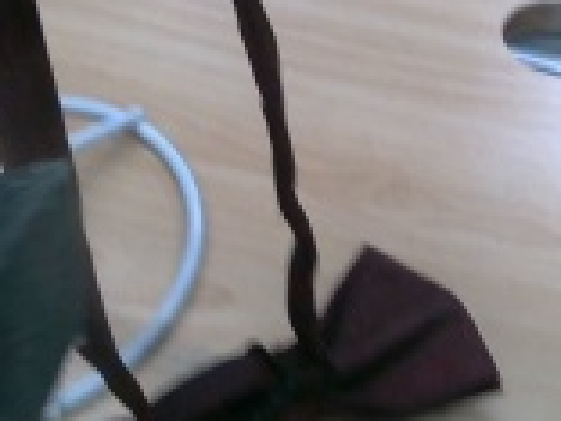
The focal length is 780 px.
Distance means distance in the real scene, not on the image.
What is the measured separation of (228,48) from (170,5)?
0.041 meters

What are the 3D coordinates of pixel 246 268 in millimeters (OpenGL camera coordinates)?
(-11, -19, -258)

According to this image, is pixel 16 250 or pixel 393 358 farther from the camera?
pixel 393 358

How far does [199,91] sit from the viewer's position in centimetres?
30.3

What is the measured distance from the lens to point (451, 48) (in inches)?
12.43

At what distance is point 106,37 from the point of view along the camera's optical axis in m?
0.325

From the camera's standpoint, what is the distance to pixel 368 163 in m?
0.282

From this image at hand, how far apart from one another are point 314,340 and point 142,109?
0.118 meters

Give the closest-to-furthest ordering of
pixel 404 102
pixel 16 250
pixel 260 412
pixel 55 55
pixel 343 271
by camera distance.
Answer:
pixel 16 250
pixel 260 412
pixel 343 271
pixel 404 102
pixel 55 55

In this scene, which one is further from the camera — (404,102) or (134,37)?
(134,37)

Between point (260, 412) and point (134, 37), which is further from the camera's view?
point (134, 37)

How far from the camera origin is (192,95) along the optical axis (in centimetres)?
30.3

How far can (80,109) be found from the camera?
0.296m

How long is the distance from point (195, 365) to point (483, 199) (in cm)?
11.4

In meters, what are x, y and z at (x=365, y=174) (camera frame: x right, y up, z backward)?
(0.030, 0.013, -0.280)

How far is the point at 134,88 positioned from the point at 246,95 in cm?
4.5

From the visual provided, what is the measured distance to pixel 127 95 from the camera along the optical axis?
304mm

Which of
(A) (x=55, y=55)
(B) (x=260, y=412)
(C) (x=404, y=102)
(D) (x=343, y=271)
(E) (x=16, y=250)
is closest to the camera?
(E) (x=16, y=250)

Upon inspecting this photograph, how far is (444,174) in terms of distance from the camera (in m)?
0.279

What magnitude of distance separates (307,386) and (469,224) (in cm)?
8.8

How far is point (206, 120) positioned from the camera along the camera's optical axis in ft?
0.968

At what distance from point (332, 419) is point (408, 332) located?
0.033 metres

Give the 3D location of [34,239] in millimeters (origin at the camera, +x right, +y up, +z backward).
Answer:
(-26, -3, -83)
